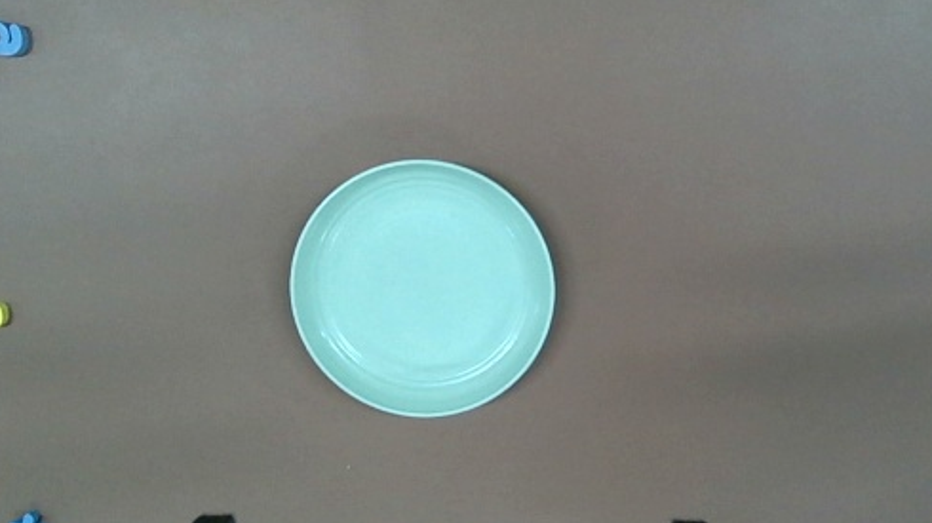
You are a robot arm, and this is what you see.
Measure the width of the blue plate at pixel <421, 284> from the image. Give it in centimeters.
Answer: 19.9 cm.
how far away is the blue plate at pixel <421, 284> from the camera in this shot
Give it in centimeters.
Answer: 57.5 cm.
